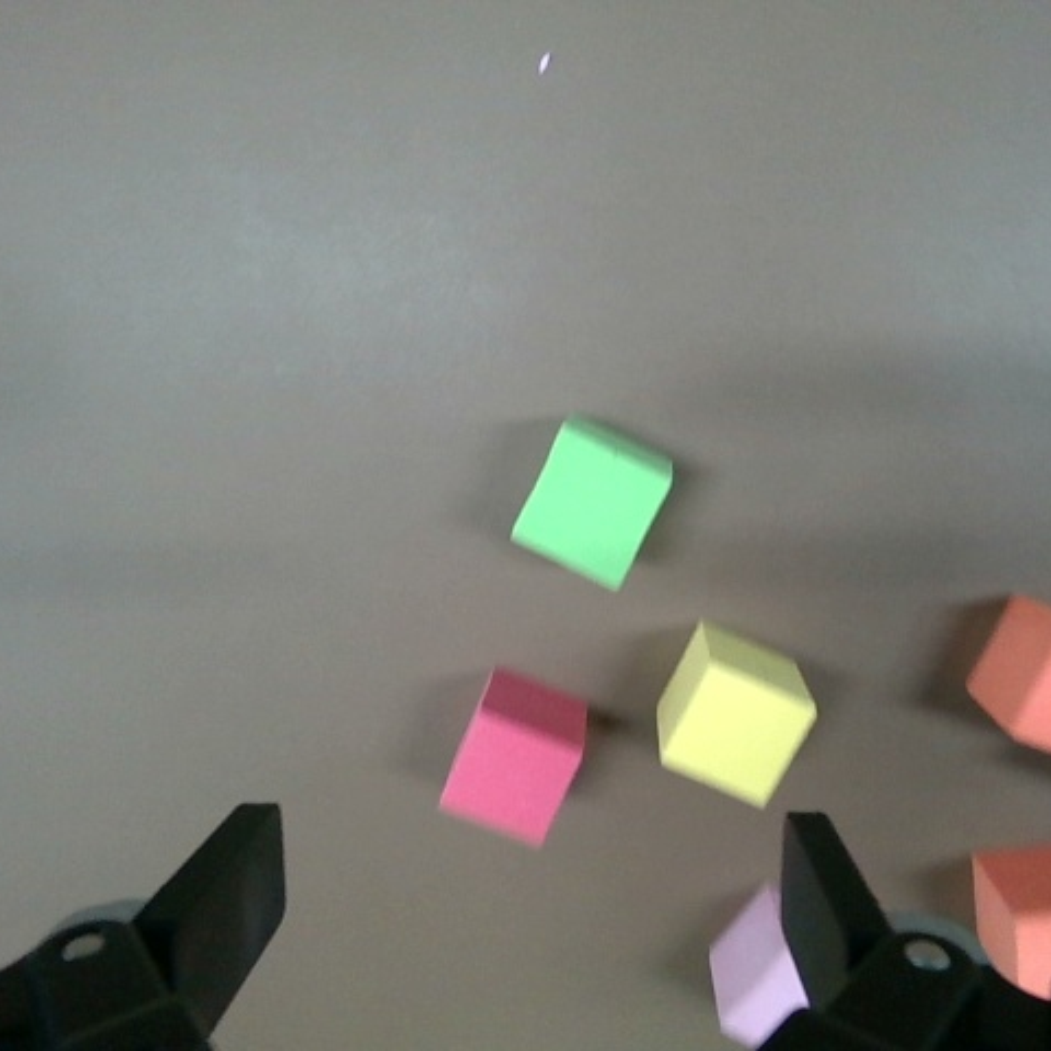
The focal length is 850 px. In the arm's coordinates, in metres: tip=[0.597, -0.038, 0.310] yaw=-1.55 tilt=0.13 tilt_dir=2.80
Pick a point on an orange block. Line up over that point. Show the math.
Orange block: at (1049, 918)
Going straight down, the gripper lands at: (589, 555)
Error right in the picture ≈ 0.245 m
Error up in the picture ≈ -0.208 m
Picture right, in the arm's axes = (cos(yaw), sin(yaw)) = (cos(-1.55), sin(-1.55)) = (0.021, -1.000)
Picture up, in the arm's axes = (-sin(yaw), cos(yaw)) = (1.000, 0.021)
Move = error right × picture right + error up × picture up = 0.245 × (0.021, -1.000) + (-0.208) × (1.000, 0.021) = (-0.203, -0.249) m
Goal = tip + move = (0.597, -0.038) + (-0.203, -0.249) = (0.394, -0.287) m
Length of the move = √((-0.203)² + (-0.249)²) = 0.321 m
Already lined up (within 0.02 m)? 0.321 ≥ 0.02, so no
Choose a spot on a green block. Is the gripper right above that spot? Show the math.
Green block: at (596, 498)
Going straight down, the gripper lands at: (589, 555)
Error right in the picture ≈ 0.004 m
Error up in the picture ≈ 0.029 m
Picture right, in the arm's axes = (cos(yaw), sin(yaw)) = (cos(-1.55), sin(-1.55)) = (0.021, -1.000)
Picture up, in the arm's axes = (-sin(yaw), cos(yaw)) = (1.000, 0.021)
Move = error right × picture right + error up × picture up = 0.004 × (0.021, -1.000) + 0.029 × (1.000, 0.021) = (0.029, -0.003) m
Goal = tip + move = (0.597, -0.038) + (0.029, -0.003) = (0.626, -0.041) m
Length of the move = √(0.029² + (-0.003)²) = 0.029 m
Lined up (within 0.02 m)? 0.029 ≥ 0.02, so no
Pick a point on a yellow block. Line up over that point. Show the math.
Yellow block: at (738, 712)
Going straight down, the gripper lands at: (589, 555)
Error right in the picture ≈ 0.073 m
Error up in the picture ≈ -0.082 m
Picture right, in the arm's axes = (cos(yaw), sin(yaw)) = (cos(-1.55), sin(-1.55)) = (0.021, -1.000)
Picture up, in the arm's axes = (-sin(yaw), cos(yaw)) = (1.000, 0.021)
Move = error right × picture right + error up × picture up = 0.073 × (0.021, -1.000) + (-0.082) × (1.000, 0.021) = (-0.080, -0.075) m
Goal = tip + move = (0.597, -0.038) + (-0.080, -0.075) = (0.517, -0.113) m
Length of the move = √((-0.080)² + (-0.075)²) = 0.110 m
Already lined up (within 0.02 m)? 0.110 ≥ 0.02, so no
